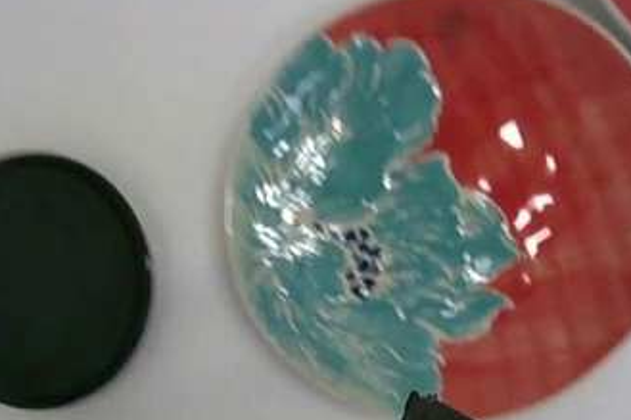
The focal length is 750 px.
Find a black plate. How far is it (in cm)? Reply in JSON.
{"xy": [37, 259], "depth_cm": 44.5}
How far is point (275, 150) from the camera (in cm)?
39.8
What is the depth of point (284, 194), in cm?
40.1
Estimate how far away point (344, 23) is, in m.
0.382
